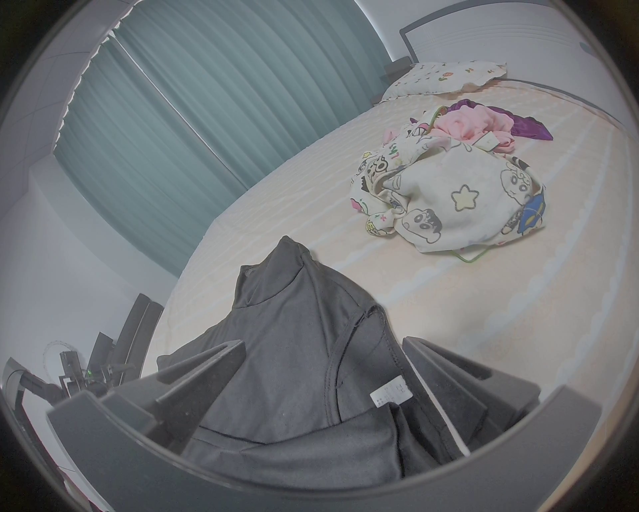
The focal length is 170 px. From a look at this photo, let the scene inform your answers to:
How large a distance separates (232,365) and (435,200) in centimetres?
18.8

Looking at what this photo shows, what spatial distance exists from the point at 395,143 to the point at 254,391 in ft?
1.125

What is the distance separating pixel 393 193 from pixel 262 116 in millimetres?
1474

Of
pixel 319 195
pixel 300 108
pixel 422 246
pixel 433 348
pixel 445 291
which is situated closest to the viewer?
pixel 433 348

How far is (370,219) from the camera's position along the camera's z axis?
23.2 centimetres

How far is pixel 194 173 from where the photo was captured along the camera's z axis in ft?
4.199

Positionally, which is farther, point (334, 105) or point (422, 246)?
point (334, 105)

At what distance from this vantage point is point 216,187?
140.8 cm

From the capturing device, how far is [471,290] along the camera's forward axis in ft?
0.419

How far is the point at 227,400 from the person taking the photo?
0.177 m

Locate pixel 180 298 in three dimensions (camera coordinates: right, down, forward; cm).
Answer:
(-57.1, 17.3, 58.3)

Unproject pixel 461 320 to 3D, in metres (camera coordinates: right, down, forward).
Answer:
(0.124, 0.056, 0.119)

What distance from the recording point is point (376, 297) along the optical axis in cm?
17.9

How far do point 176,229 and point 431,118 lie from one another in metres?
2.276

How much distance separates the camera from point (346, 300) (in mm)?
191

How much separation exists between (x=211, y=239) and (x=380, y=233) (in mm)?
925

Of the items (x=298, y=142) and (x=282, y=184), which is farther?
(x=298, y=142)

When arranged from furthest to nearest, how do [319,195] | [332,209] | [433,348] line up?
[319,195] → [332,209] → [433,348]

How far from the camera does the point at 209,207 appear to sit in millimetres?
1524

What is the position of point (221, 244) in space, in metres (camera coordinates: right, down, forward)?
(-0.397, -0.048, 0.648)

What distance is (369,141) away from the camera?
0.486m

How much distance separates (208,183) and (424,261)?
1794 millimetres

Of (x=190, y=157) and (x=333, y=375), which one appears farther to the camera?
(x=190, y=157)
